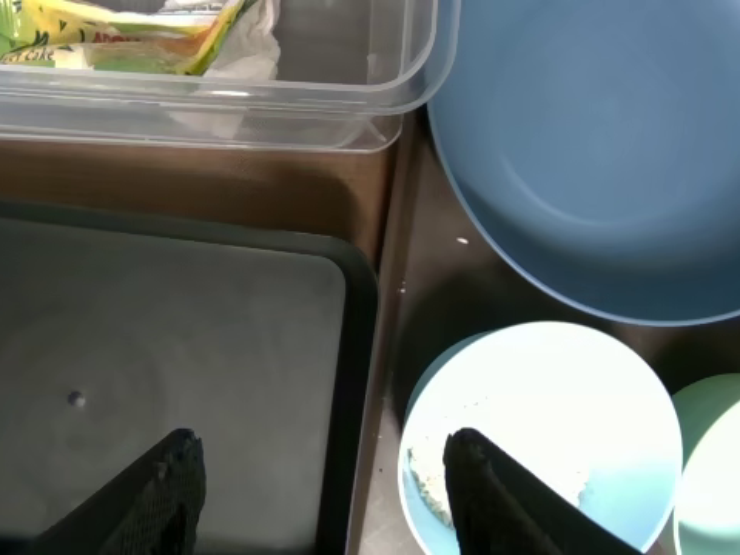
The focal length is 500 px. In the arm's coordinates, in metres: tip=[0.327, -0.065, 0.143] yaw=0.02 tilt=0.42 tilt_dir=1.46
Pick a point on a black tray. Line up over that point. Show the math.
Black tray: pixel (205, 329)
Where the gripper would land: (301, 335)
Error right in the picture ≈ -0.046 m
Error up in the picture ≈ 0.003 m
Picture right, in the arm's axes = (cos(yaw), sin(yaw)) = (cos(0.02), sin(0.02)) = (1.000, 0.020)
Picture up, in the arm's axes = (-sin(yaw), cos(yaw)) = (-0.020, 1.000)
Move = error right × picture right + error up × picture up = -0.046 × (1.000, 0.020) + 0.003 × (-0.020, 1.000) = (-0.046, 0.002) m
Target = tip + move = (0.327, -0.065) + (-0.046, 0.002) = (0.281, -0.063) m
Length of the move = √((-0.046)² + 0.002²) = 0.046 m
Lined up already (within 0.02 m)? 0.046 ≥ 0.02, so no
